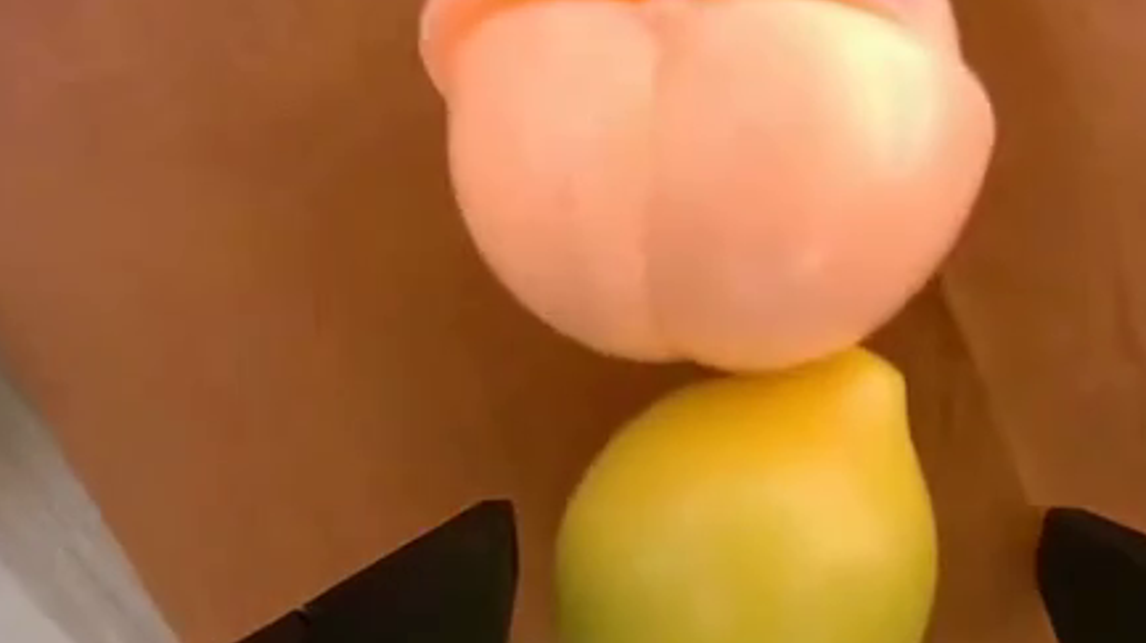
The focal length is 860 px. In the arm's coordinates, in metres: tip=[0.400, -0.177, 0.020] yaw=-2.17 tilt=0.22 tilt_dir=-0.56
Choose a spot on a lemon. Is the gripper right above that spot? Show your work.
Lemon: at (750, 519)
Spot straight below the gripper: (770, 542)
Error right in the picture ≈ -0.004 m
Error up in the picture ≈ 0.009 m
Picture right, in the arm's axes = (cos(yaw), sin(yaw)) = (cos(-2.17), sin(-2.17)) = (-0.564, -0.826)
Picture up, in the arm's axes = (-sin(yaw), cos(yaw)) = (0.826, -0.564)
Move = error right × picture right + error up × picture up = -0.004 × (-0.564, -0.826) + 0.009 × (0.826, -0.564) = (0.010, -0.002) m
Goal = tip + move = (0.400, -0.177) + (0.010, -0.002) = (0.410, -0.179) m
Length of the move = √(0.010² + (-0.002)²) = 0.010 m
Lined up (within 0.02 m)? 0.010 < 0.02, so yes
